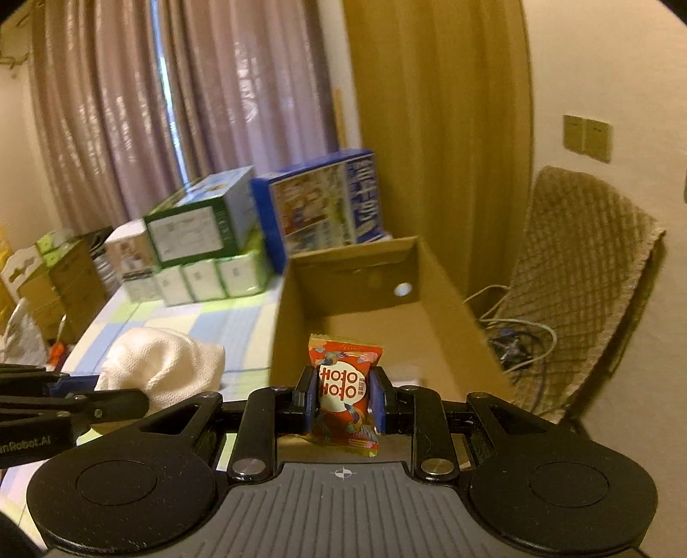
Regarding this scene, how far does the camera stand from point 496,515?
0.04 m

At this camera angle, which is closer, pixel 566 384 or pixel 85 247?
pixel 566 384

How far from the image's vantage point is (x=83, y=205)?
1.48 metres

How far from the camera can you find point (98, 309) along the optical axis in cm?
128.8

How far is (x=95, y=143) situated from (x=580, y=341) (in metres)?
2.25

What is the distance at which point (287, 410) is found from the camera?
9.4cm

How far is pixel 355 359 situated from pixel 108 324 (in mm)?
790

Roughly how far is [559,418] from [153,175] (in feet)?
6.58

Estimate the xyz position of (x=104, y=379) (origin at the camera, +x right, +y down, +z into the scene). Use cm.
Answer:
(-14.7, 5.0, 15.5)

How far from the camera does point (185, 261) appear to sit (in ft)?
2.07

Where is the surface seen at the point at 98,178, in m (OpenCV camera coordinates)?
(-1.385, -0.679, 1.347)

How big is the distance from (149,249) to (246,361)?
0.38 metres

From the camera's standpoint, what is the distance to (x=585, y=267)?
566 millimetres

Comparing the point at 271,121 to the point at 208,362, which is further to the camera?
the point at 271,121

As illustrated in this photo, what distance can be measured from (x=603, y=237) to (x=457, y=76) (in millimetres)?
521

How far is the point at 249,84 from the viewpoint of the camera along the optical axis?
4.069 ft

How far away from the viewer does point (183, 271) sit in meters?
0.64

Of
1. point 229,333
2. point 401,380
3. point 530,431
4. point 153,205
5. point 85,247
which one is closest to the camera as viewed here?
point 530,431

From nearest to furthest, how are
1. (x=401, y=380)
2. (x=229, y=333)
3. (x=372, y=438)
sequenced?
1. (x=372, y=438)
2. (x=401, y=380)
3. (x=229, y=333)

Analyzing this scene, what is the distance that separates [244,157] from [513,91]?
1.27 m

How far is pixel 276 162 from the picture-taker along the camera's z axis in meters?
1.49

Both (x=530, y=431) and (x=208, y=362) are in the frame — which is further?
(x=208, y=362)

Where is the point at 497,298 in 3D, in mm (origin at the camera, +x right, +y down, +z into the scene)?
(526, 2, 1010)
